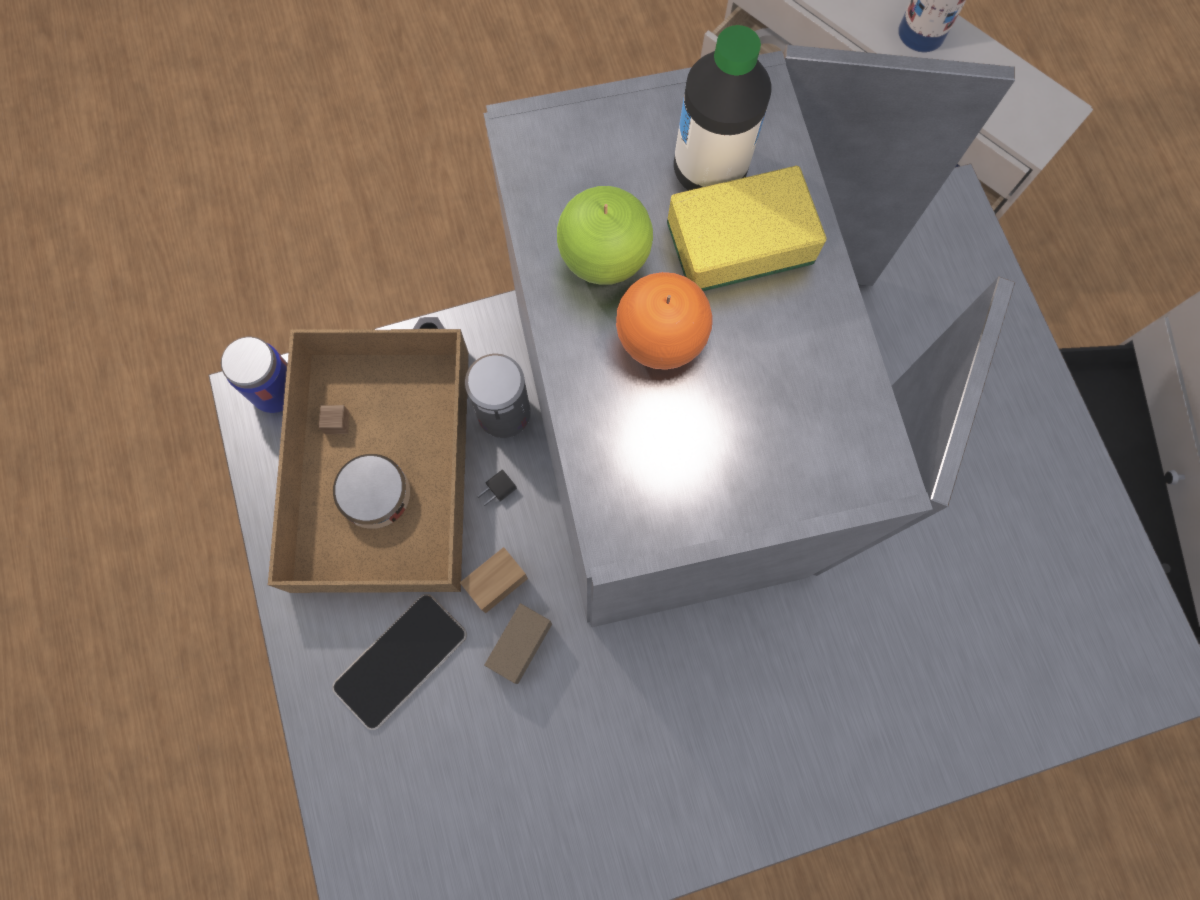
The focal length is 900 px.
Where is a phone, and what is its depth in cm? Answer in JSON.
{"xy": [399, 661], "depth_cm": 102.8}
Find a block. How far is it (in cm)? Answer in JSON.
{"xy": [494, 580], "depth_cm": 101.8}
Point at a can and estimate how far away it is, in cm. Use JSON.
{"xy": [498, 395], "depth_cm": 99.4}
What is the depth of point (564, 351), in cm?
70.5
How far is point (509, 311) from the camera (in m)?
1.153
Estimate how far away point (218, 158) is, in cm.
218.0
